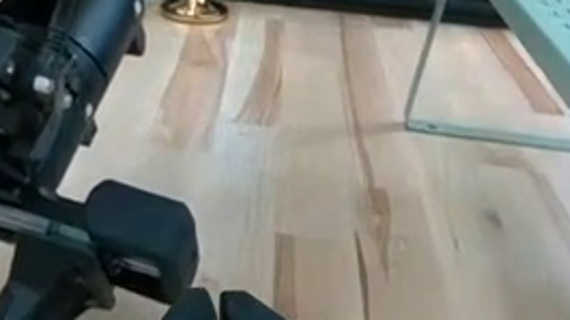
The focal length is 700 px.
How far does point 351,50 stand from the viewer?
2.094ft

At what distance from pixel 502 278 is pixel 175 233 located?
0.207 metres

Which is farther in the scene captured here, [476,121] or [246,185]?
[476,121]

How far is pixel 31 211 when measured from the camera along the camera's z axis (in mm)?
238

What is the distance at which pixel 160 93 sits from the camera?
0.515 metres

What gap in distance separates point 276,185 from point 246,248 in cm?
6.8

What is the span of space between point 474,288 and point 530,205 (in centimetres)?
10.2

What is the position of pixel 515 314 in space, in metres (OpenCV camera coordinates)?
(0.109, 0.076, 0.355)

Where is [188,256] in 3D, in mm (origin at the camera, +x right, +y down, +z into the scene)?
(-35, 35, 247)

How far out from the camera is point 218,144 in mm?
459

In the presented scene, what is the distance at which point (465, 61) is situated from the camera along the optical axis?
2.122ft

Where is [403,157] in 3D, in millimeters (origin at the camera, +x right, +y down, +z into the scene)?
(75, -1, 480)

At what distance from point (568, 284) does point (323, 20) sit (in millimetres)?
389

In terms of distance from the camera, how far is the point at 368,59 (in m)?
0.627

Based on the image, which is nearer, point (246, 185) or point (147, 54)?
point (246, 185)

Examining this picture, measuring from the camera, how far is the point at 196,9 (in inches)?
26.66

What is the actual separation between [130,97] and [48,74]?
0.268m

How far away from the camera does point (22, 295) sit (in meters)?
0.235

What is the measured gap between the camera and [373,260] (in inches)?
14.76

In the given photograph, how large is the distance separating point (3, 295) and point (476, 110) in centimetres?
41.2
